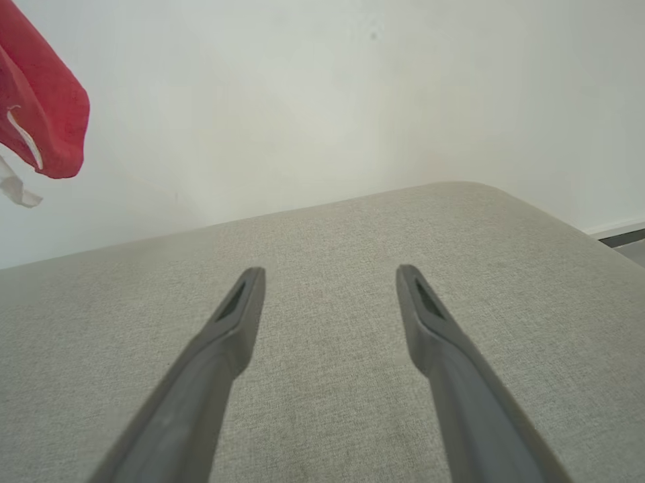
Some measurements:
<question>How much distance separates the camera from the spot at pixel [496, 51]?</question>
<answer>Close to 54.9 cm.</answer>
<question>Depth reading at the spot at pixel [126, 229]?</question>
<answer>59.9 cm or so.</answer>
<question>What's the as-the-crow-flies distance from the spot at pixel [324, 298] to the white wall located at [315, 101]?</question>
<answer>I get 39.8 cm.</answer>
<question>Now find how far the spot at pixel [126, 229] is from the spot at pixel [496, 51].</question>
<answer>Best guess: 70.5 cm.</answer>
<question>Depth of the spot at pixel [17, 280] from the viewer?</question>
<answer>The camera is 38.3 cm from the spot at pixel [17, 280].</answer>
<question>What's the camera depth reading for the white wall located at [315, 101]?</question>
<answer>Maybe 55.4 cm.</answer>
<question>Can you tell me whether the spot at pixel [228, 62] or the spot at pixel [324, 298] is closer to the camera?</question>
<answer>The closer one is the spot at pixel [324, 298].</answer>
